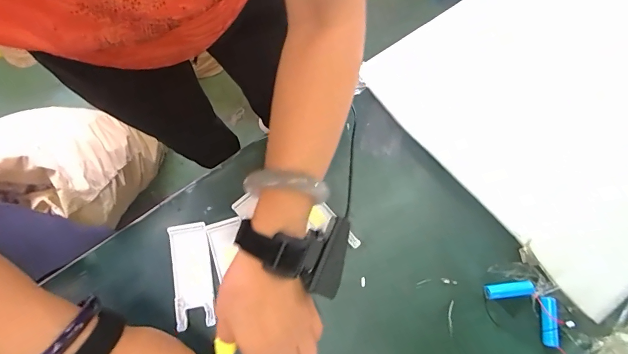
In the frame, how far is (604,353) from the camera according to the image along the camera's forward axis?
396 mm

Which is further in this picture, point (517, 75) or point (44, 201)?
point (517, 75)

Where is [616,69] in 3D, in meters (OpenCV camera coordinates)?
(0.785, -0.280, 0.949)

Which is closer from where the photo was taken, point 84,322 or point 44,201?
point 84,322

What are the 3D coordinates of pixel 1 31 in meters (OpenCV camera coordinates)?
(-0.191, -0.089, 0.223)

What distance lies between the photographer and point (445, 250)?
412mm

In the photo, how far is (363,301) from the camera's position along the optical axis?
1.319 ft

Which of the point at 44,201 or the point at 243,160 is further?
the point at 44,201

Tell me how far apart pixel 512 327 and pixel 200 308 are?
1.112 feet

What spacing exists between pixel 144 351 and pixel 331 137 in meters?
0.24

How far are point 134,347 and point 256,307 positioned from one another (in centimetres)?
10.6

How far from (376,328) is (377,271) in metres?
0.06

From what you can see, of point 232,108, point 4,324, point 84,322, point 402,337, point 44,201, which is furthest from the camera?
point 232,108

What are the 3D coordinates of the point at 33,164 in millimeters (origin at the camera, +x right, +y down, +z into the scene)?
(-511, -22, 664)

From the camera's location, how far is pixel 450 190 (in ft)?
1.37

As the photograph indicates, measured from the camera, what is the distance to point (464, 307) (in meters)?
0.41

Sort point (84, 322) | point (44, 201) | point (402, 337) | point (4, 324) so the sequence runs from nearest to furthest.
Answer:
point (4, 324)
point (84, 322)
point (402, 337)
point (44, 201)

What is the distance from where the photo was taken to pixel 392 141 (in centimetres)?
43.1

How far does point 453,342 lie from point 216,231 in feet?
0.93

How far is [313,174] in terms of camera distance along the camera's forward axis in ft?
0.99

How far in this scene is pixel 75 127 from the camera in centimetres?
82.2

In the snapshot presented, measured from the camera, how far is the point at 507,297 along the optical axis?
0.40m

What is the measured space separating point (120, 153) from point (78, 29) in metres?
0.72
